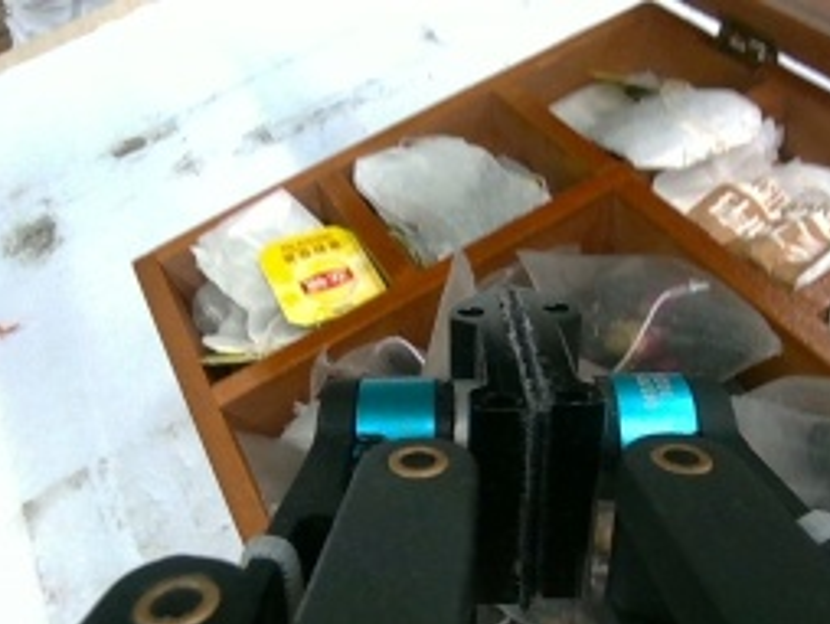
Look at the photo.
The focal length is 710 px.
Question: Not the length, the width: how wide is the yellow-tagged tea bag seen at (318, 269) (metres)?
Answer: Around 0.027 m across.

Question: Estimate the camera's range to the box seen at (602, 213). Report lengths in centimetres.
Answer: It's about 19.2 cm away.

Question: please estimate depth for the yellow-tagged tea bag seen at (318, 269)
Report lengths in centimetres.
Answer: That's 19.5 cm.

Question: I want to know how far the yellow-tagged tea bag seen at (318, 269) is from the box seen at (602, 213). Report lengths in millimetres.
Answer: About 79 mm.

